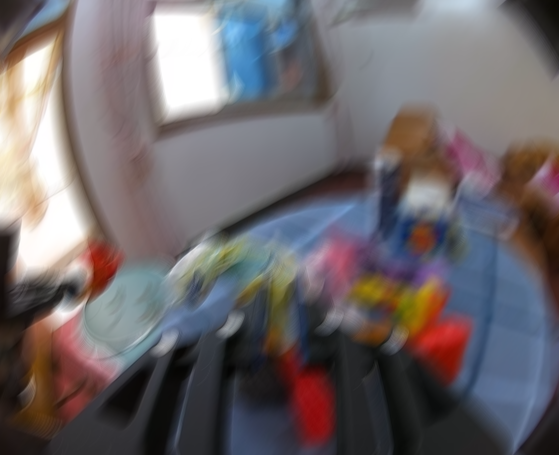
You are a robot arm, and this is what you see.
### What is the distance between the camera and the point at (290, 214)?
445mm

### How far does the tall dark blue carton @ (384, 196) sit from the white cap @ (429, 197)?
81mm

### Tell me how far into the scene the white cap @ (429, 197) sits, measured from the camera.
248mm

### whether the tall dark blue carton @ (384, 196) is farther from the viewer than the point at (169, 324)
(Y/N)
Y

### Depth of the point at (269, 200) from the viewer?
1885mm

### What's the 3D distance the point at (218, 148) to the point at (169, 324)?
1365mm

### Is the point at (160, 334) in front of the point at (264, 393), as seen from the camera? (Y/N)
N

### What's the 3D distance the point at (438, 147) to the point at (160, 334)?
1506mm

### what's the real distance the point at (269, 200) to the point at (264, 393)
1786mm

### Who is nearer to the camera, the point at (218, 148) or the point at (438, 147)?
the point at (438, 147)

